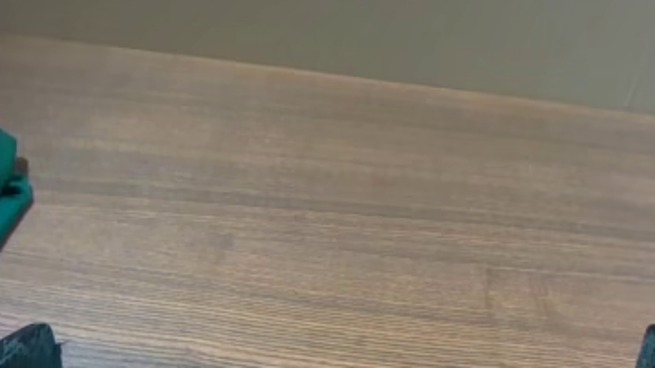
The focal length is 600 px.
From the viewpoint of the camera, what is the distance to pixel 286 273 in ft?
1.20

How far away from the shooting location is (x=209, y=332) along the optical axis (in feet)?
1.06

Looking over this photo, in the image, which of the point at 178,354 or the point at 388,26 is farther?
the point at 388,26

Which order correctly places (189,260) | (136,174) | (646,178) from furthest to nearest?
(646,178)
(136,174)
(189,260)

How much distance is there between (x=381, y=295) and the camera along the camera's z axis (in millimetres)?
355

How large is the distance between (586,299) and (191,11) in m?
0.45

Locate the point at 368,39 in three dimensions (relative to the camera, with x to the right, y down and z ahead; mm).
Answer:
(42, -147, 596)

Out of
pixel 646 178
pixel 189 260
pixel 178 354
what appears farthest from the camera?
pixel 646 178

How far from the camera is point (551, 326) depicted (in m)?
0.34

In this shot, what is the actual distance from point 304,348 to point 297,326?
0.02 metres

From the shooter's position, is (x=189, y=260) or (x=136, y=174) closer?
(x=189, y=260)

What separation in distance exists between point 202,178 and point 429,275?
0.588ft

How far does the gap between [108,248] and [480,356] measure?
8.92 inches

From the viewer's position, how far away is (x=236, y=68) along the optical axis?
1.986 feet

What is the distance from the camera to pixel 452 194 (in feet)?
1.48

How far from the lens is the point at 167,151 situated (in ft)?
1.53

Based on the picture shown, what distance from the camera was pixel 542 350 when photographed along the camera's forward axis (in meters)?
0.33

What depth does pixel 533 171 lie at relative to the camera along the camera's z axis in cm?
49.1

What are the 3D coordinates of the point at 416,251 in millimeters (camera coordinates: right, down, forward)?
(58, 44, 391)

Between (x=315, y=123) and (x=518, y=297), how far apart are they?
0.24 m

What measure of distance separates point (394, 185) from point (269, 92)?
17.9 cm

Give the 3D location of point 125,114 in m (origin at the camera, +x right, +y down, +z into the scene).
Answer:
(-0.171, -0.059, 0.508)
